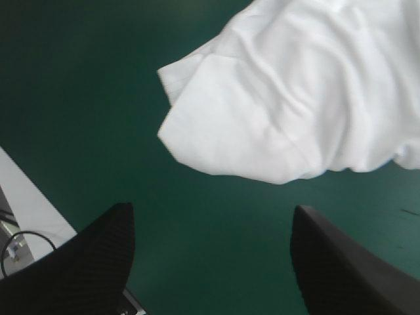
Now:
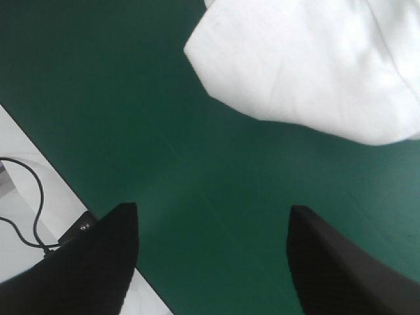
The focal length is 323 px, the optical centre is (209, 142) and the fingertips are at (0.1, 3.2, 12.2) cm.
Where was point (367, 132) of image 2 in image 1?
[273, 175]
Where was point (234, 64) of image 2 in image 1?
[190, 141]
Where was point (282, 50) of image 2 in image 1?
[218, 130]
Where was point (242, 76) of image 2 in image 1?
[195, 148]
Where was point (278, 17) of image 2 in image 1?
[213, 112]
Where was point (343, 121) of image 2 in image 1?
[259, 170]
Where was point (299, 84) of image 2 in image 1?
[230, 150]
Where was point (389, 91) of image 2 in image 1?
[283, 150]
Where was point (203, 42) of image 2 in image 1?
[169, 129]
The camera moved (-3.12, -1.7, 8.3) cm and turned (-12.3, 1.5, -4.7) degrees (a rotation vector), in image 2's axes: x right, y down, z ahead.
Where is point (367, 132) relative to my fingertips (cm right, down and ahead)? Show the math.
Same point in image 1: (273, 175)
Lens distortion: small
Corrected for the turn = (273, 175) rotated by (12.3, -1.5, 4.7) degrees = (264, 110)
Disparity in x = 264 - 367 = -103 px
Pixels from centre = 264 - 209 = 55 px
Depth = (focal length × move right - pixels from centre × move ahead) / disparity = (323 × (-3.12) - 55 × 8.3) / (-103) = (-1007.76 - 456.5) / (-103) = -1464.26 / (-103) = 14.2 cm
Right of the camera = (x - centre x) × depth / focal length = (367 - 209) × 14.2 / 323 = 6.9 cm
Down from the camera = (y - centre y) × depth / focal length = (132 - 142) × 14.2 / 323 = -0.4 cm
From the fingertips = (right, down, depth) - fingertips = (6.9, -0.4, 14.2) - (0.1, 3.2, 12.2) = (6.8, -3.6, 2.0) cm
Is that point where the fingertips would close? no
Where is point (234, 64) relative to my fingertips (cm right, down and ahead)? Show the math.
Same point in image 1: (190, 141)
Lens distortion: small
Corrected for the turn = (190, 141) rotated by (12.3, -1.5, 4.7) degrees = (184, 69)
Disparity in x = 184 - 234 = -50 px
Pixels from centre = 184 - 209 = -25 px
Depth = (focal length × move right - pixels from centre × move ahead) / disparity = (323 × (-3.12) - (-25) × 8.3) / (-50) = (-1007.76 - (-207.5)) / (-50) = -800.26 / (-50) = 16.0 cm
Right of the camera = (x - centre x) × depth / focal length = (234 - 209) × 16.0 / 323 = 1.2 cm
Down from the camera = (y - centre y) × depth / focal length = (64 - 142) × 16.0 / 323 = -3.9 cm
From the fingertips = (right, down, depth) - fingertips = (1.2, -3.9, 16.0) - (0.1, 3.2, 12.2) = (1.1, -7.1, 3.8) cm
Is that point where the fingertips would close? no
